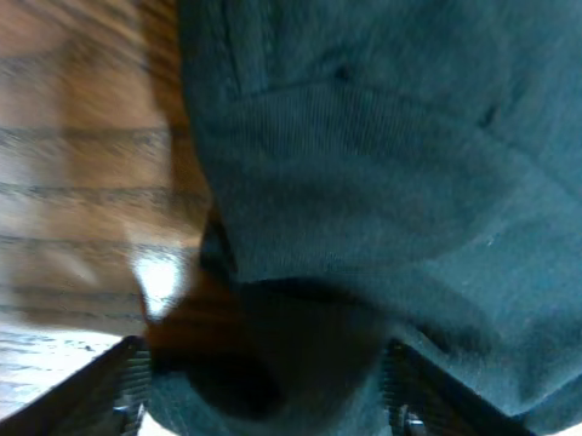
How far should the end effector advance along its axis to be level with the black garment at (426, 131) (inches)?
0.4

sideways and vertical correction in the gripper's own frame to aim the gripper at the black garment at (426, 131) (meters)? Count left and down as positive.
[-0.034, -0.052]

